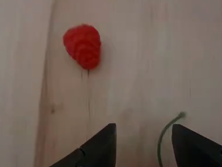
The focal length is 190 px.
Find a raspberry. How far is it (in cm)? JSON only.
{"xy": [82, 45], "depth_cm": 11.8}
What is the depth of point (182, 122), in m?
0.13
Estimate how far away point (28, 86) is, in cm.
13.1
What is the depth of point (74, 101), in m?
0.13
